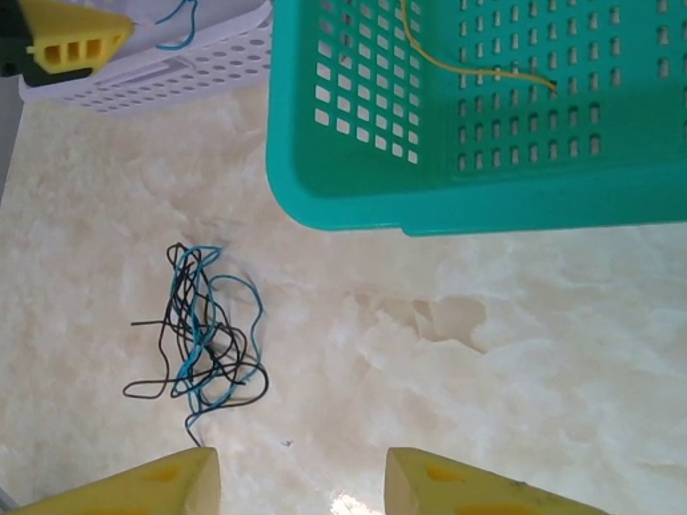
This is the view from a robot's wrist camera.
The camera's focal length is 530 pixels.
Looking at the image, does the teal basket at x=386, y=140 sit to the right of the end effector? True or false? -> true
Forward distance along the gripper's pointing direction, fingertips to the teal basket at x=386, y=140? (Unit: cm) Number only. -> 19.4
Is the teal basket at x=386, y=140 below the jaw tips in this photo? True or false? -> false
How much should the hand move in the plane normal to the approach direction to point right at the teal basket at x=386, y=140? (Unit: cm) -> right 4.3, up 2.0
